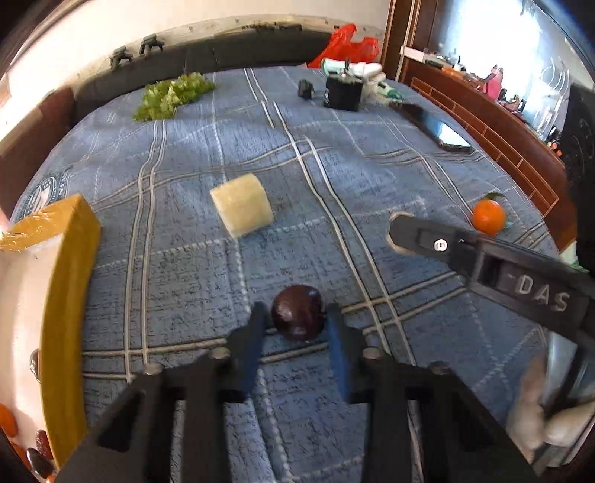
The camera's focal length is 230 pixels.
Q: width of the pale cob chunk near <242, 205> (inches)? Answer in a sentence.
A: For the pale cob chunk near <242, 205>, the width is 1.3 inches.
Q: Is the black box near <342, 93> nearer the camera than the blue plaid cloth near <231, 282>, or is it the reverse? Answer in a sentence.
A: The black box near <342, 93> and the blue plaid cloth near <231, 282> differ in depth, and the closer of them is the blue plaid cloth.
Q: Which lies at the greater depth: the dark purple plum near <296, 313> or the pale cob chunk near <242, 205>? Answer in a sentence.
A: Between the dark purple plum near <296, 313> and the pale cob chunk near <242, 205>, the greater distance from the camera belongs to the pale cob chunk.
